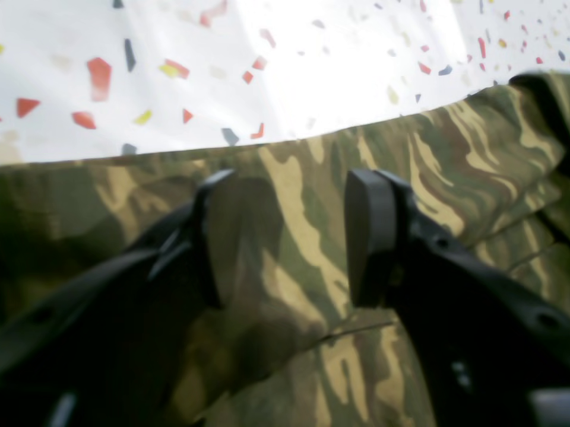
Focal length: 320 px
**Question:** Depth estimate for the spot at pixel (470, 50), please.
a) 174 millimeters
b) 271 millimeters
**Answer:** b)

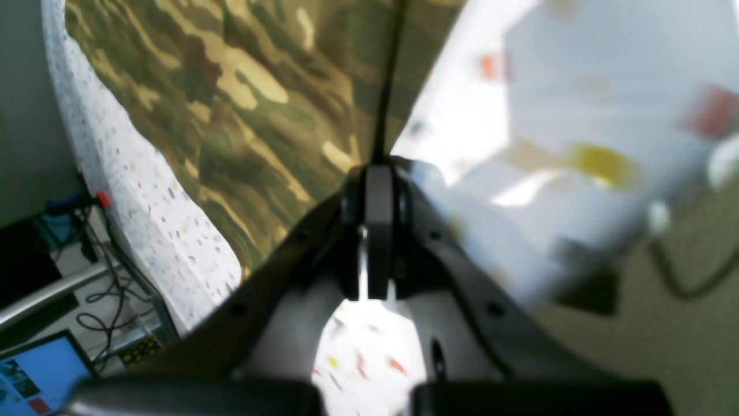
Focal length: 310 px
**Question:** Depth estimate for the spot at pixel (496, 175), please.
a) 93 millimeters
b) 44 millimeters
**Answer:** a)

